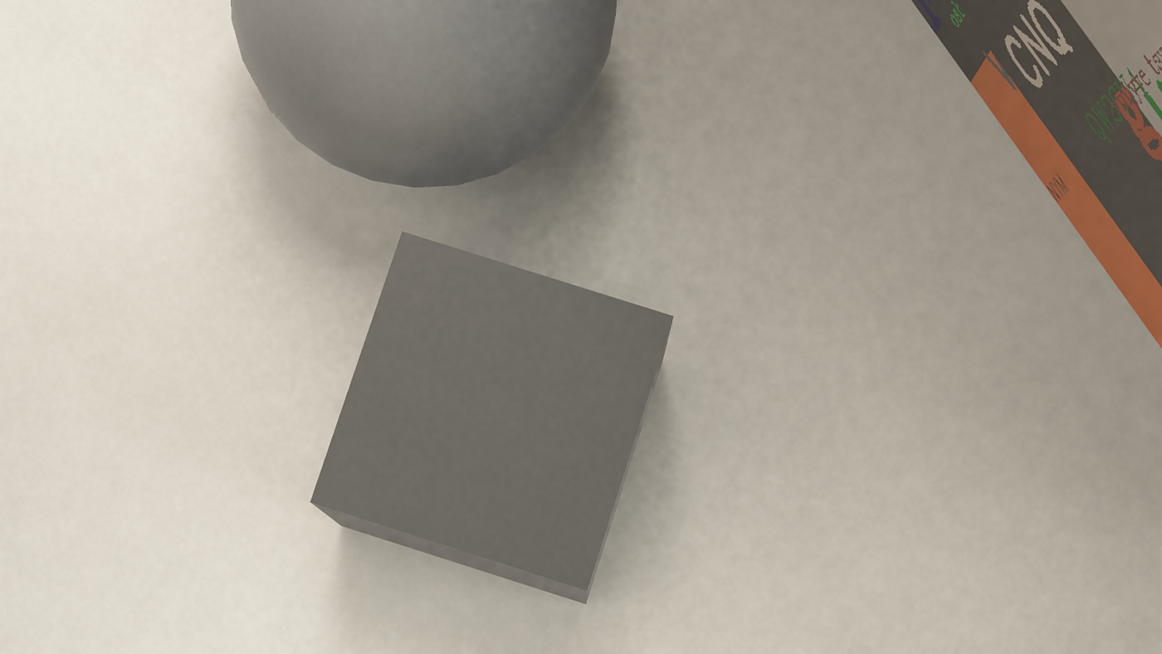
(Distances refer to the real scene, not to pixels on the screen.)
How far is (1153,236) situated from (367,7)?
4.63 inches

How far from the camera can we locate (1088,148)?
0.32 m

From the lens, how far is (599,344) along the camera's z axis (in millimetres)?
300

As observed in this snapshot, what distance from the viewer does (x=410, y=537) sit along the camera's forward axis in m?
0.30

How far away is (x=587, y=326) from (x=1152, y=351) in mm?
97

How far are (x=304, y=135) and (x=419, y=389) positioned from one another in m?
0.04

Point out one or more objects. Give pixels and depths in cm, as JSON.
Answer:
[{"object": "block", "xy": [492, 417], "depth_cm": 29.8}]

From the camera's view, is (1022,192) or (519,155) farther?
(1022,192)

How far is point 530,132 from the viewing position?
1.018 ft

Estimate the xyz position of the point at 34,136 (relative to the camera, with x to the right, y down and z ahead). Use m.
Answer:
(-0.087, -0.030, 0.346)

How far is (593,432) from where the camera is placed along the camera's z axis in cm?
29.8

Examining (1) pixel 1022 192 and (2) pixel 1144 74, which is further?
(1) pixel 1022 192

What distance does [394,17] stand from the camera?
0.29 meters

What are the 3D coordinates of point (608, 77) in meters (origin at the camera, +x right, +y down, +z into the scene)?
(0.004, -0.040, 0.348)

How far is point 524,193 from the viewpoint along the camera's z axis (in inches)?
13.56

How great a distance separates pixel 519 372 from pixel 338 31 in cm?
5.3

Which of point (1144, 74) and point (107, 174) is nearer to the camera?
point (1144, 74)

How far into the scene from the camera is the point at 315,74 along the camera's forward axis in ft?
0.98
